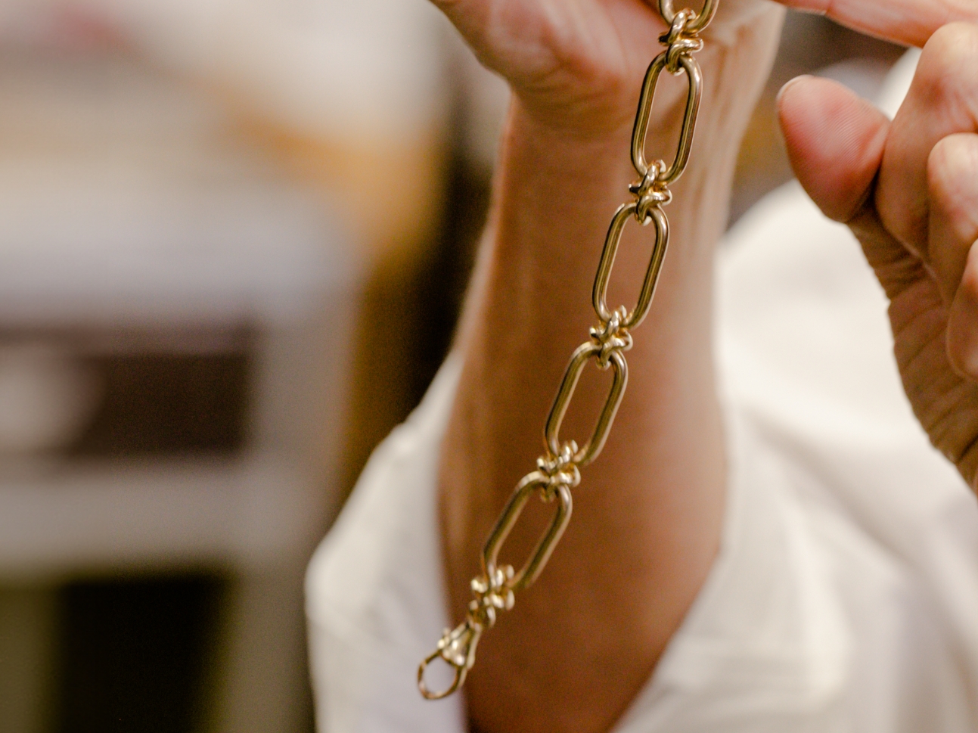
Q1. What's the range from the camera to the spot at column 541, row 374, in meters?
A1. 0.327 meters

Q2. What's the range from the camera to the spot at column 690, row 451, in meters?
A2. 0.364 meters

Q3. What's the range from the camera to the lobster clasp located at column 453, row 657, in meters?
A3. 0.286 meters

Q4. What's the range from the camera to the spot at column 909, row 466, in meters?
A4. 0.410 meters

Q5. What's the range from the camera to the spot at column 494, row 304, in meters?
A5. 0.337 meters

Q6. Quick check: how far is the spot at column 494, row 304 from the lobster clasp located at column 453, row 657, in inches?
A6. 2.9 inches

